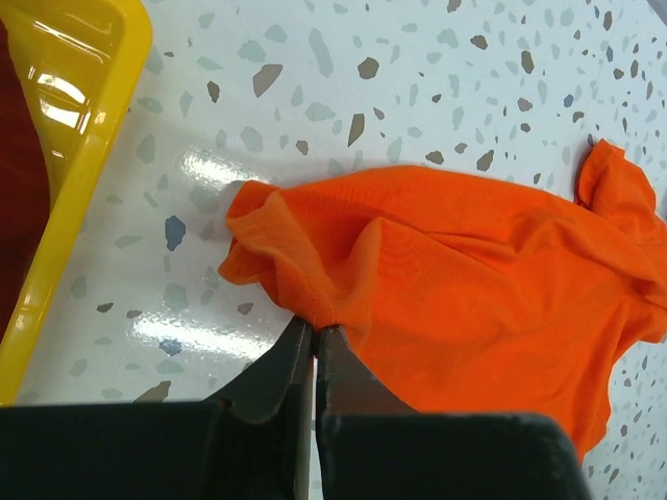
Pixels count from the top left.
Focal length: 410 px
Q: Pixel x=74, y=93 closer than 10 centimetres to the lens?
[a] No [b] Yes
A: [a] No
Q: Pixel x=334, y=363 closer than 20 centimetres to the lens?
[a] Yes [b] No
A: [a] Yes
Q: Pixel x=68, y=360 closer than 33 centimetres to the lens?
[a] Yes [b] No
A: [a] Yes
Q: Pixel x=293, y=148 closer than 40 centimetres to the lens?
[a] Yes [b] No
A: [a] Yes
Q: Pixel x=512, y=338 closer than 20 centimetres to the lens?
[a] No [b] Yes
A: [a] No
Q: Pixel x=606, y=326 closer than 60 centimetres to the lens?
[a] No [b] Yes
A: [b] Yes
